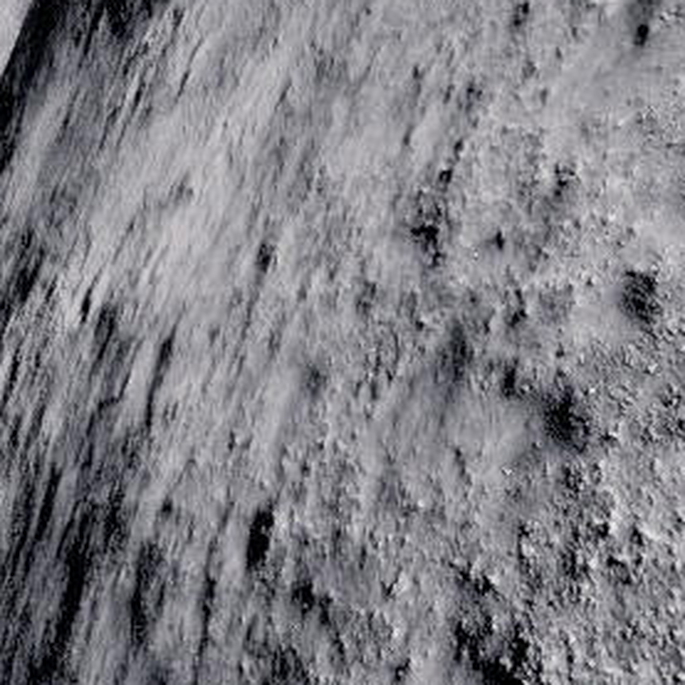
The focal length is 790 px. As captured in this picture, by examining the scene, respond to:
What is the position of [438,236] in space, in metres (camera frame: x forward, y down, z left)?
(9.52, -1.13, -1.12)

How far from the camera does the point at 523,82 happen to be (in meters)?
10.0

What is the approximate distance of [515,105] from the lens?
985 cm

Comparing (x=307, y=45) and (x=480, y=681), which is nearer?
(x=480, y=681)

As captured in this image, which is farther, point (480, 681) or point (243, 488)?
point (243, 488)

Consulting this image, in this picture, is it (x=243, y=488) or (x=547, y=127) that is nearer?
(x=547, y=127)

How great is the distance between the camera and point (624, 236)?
7.06 m

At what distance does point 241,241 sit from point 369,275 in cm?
503

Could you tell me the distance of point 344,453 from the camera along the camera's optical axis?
8454 mm

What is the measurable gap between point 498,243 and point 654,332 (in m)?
2.64

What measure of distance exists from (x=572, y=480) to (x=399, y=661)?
80.1 inches

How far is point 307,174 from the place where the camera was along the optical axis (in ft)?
45.8

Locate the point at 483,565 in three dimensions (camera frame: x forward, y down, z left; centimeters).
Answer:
(603, 177, -112)

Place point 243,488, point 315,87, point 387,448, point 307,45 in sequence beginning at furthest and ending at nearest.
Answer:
1. point 307,45
2. point 315,87
3. point 243,488
4. point 387,448

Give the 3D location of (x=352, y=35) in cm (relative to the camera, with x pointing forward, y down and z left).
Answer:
(1606, -535, -23)

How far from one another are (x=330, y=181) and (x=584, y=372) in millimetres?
7389

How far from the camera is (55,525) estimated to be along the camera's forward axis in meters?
14.6

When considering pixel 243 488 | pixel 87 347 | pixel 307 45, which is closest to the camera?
pixel 243 488

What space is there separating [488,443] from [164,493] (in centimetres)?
621

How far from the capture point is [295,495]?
344 inches

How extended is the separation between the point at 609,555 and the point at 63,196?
102 ft

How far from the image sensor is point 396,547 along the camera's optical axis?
693 centimetres

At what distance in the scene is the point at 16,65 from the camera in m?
71.0
